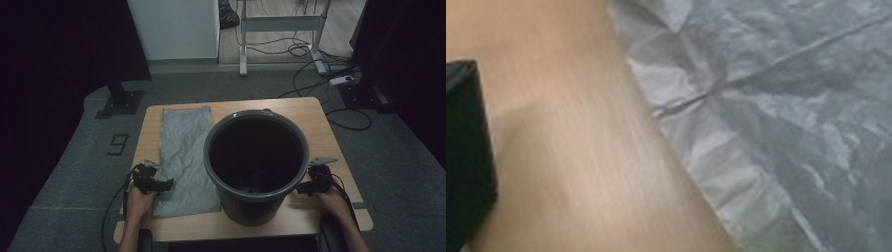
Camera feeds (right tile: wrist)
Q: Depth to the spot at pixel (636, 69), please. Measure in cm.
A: 10.3 cm.
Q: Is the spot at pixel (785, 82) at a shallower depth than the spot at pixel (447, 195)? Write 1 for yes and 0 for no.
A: 0
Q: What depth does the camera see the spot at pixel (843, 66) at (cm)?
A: 9.8 cm.
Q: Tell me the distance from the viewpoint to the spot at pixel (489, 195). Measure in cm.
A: 9.8 cm.
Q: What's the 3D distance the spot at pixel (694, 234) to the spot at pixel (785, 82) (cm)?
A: 3.0 cm.
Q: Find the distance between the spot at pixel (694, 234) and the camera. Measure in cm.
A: 9.4 cm.
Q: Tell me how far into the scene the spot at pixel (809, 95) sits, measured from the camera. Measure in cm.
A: 9.7 cm.
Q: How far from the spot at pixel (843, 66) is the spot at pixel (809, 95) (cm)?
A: 0.8 cm.
